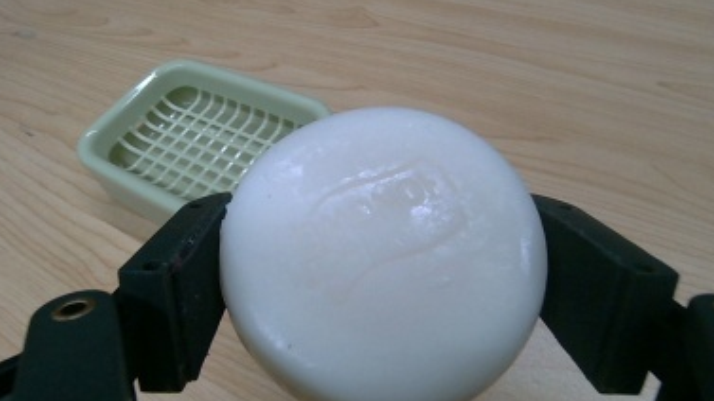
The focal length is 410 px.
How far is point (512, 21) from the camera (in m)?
0.272
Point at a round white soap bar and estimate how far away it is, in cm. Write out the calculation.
Position in the image: (383, 256)
Edges: (222, 263), (544, 263)
Size in the image = 544 - 222 = 322 px
True size ≈ 6.3 cm
Distance = focal length * true size / size in the image = 410 * 6.3 / 322 = 8.0 cm
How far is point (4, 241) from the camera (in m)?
0.221
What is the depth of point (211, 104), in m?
0.236
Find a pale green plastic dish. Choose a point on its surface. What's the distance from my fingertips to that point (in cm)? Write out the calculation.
Where the fingertips would meet: at (372, 235), depth ≈ 11.2 cm
Pale green plastic dish: at (169, 150), depth ≈ 22.1 cm
Ahead = object depth - fingertip depth = 22.1 - 11.2 = 10.9 cm
Right of the fingertips ≈ -10.1 cm
Down from the fingertips ≈ -3.8 cm
Straight-line distance = sqrt(ahead^2 + right^2 + down^2) = sqrt(10.9^2 + (-10.1)^2 + (-3.8)^2) = 15.3 cm
